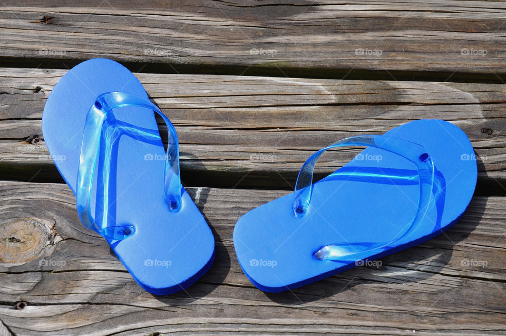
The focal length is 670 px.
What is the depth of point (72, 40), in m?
0.760
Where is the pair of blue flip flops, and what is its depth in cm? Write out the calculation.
Position in the image: (270, 232)
Opposite edges: (58, 166), (459, 217)
Size in pixels = √((459 - 58)² + (217 - 166)²) = 404 px
Real size ≈ 39.3 cm
Distance from the camera = focal length × real size / size in pixels = 670 × 39.3 / 404 = 65.2 cm
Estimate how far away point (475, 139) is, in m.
0.698
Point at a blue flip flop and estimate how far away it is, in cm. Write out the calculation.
Position in the image: (360, 206)
Opposite edges: (242, 265), (472, 151)
Size in pixels = √((472 - 242)² + (265 - 151)²) = 257 px
Real size ≈ 24.9 cm
Distance from the camera = focal length × real size / size in pixels = 670 × 24.9 / 257 = 64.9 cm
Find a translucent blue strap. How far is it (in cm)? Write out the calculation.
Position in the image: (105, 150)
Opposite edges: (110, 238), (126, 94)
Size in pixels = √((126 - 110)² + (238 - 94)²) = 145 px
Real size ≈ 14.0 cm
Distance from the camera = focal length × real size / size in pixels = 670 × 14.0 / 145 = 64.7 cm
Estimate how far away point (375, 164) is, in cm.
67.6
